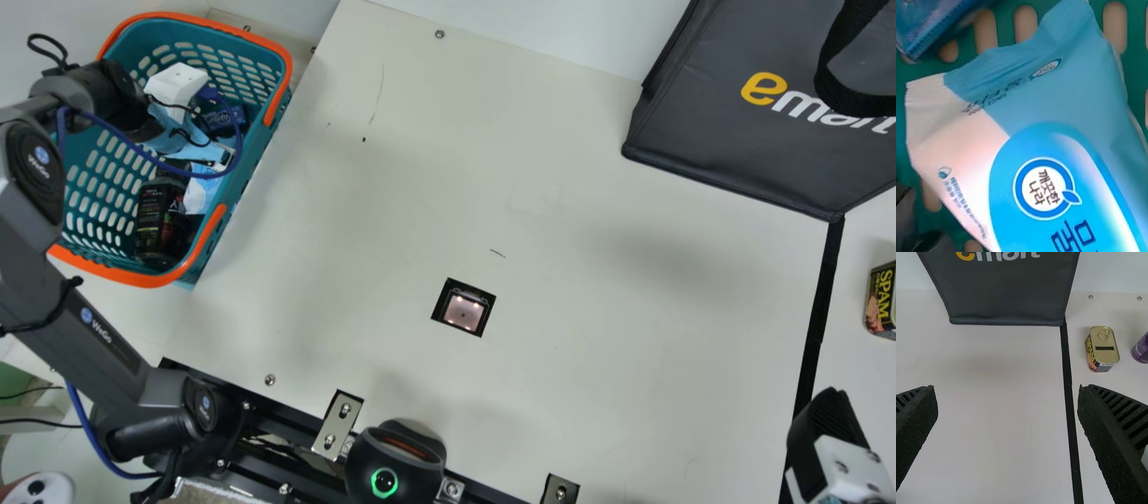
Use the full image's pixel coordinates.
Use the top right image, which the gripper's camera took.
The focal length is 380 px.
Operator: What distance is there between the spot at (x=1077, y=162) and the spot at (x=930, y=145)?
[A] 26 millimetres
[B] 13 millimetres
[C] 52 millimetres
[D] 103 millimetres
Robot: [C]
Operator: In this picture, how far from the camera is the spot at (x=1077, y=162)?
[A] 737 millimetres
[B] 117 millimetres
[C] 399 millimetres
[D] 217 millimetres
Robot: [B]
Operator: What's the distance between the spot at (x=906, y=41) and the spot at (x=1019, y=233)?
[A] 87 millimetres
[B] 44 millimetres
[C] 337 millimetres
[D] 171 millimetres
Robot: [A]
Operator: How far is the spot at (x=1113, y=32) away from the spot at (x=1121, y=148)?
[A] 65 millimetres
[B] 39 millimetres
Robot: [A]
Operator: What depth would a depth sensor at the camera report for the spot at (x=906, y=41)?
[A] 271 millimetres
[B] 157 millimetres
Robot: [B]
